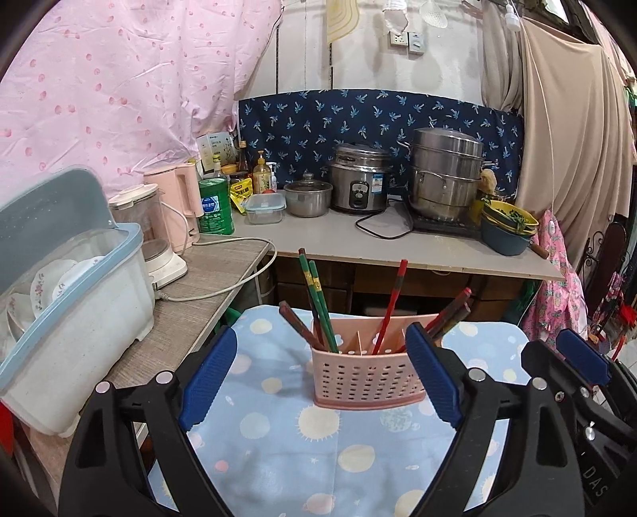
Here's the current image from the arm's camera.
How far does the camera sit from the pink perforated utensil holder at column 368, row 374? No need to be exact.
Around 0.28 m.
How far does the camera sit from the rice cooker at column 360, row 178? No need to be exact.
Around 0.86 m.
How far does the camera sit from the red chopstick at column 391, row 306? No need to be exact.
Around 0.30 m.
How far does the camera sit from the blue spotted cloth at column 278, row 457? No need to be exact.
Around 0.26 m.
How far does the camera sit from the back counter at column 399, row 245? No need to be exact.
Around 0.73 m.
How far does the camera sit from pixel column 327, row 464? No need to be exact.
Around 0.25 m.
